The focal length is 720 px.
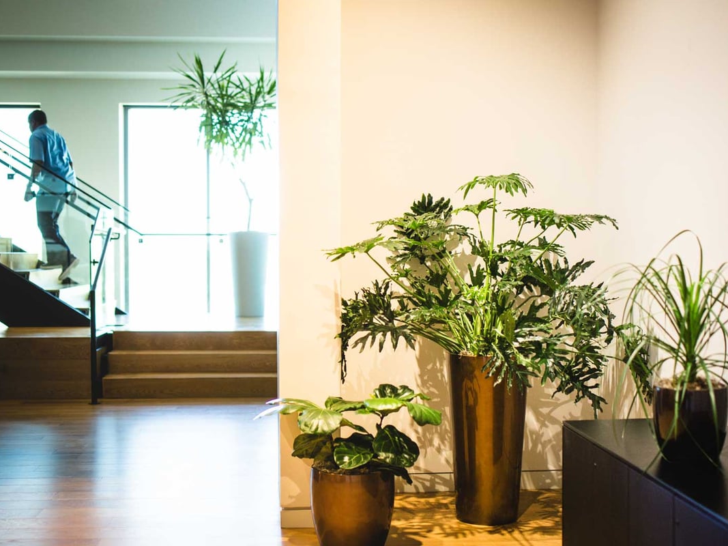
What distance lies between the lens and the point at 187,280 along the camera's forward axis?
8908 millimetres

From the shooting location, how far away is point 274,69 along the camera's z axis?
8.28 metres

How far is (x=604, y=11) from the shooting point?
3639mm

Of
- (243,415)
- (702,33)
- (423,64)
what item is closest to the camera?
(702,33)

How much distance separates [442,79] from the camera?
3.67m

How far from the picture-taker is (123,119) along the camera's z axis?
9.08 meters

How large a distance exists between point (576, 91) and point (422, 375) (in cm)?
168

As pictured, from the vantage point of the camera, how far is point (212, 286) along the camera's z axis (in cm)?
906

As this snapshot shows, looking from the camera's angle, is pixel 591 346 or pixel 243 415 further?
pixel 243 415

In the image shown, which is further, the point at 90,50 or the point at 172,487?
the point at 90,50

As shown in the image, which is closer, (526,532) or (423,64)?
(526,532)

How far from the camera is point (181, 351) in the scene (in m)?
6.38

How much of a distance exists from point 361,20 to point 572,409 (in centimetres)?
227

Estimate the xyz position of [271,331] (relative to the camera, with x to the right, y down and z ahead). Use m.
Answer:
(-0.84, 0.53, 6.50)

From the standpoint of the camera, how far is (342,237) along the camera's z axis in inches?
142

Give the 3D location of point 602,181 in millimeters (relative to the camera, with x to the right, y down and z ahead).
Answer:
(1225, -472, 3668)

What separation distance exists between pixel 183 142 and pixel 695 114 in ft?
24.6

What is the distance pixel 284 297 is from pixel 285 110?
2.70 feet

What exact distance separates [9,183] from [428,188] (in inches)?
190

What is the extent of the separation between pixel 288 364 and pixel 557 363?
1165 millimetres

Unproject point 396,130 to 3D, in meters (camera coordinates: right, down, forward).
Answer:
(0.17, -0.73, 3.65)

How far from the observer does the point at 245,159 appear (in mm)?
8067

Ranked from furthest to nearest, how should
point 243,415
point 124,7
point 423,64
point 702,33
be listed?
point 124,7 → point 243,415 → point 423,64 → point 702,33
